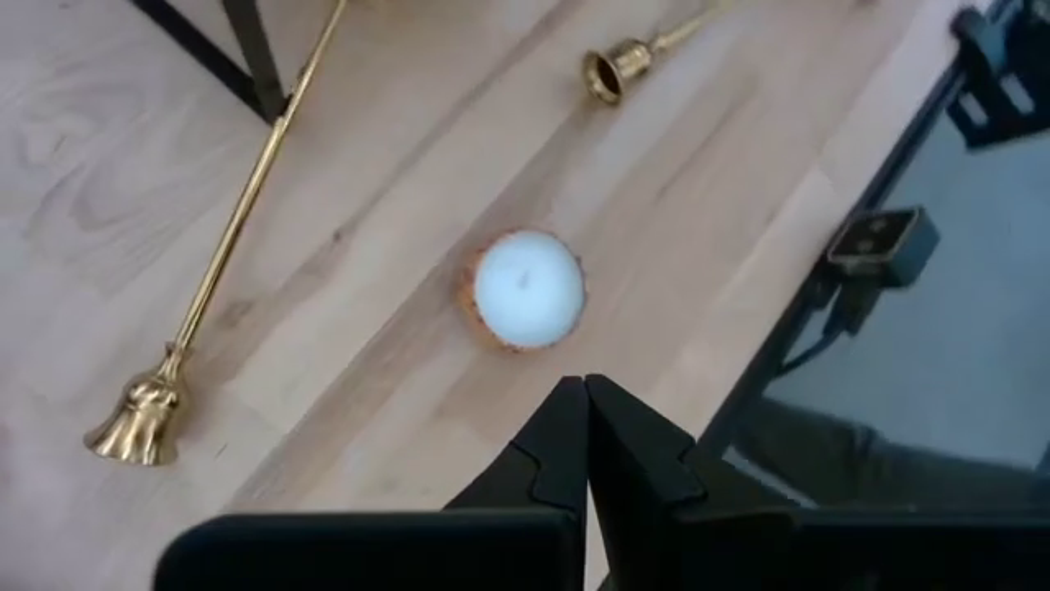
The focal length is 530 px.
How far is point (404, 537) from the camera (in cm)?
3.5
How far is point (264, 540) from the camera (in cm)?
3.5
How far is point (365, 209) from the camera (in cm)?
26.0
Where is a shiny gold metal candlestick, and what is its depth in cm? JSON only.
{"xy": [133, 440], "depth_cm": 20.4}
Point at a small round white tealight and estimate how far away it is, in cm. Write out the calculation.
Location: (522, 289)
Endpoints: (486, 247), (566, 336)
Size in pixels = √((566 − 486)² + (336 − 247)²) = 120 px
Actual size ≈ 5.8 cm
Distance from the camera = focal length × actual size ÷ size in pixels = 530 × 5.8 ÷ 120 = 25.6 cm
